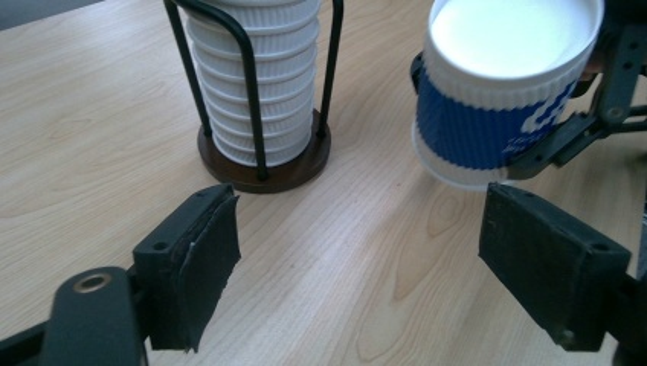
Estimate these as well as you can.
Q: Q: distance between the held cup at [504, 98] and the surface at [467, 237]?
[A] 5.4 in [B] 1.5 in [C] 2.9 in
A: A
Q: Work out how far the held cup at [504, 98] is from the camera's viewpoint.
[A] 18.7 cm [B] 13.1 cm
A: B
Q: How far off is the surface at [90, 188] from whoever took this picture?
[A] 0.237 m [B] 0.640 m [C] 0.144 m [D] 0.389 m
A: A
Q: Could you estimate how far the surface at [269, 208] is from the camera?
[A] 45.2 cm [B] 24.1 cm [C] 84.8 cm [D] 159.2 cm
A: B
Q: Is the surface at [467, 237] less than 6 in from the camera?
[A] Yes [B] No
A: B
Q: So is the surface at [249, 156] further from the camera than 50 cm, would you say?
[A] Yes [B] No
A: B
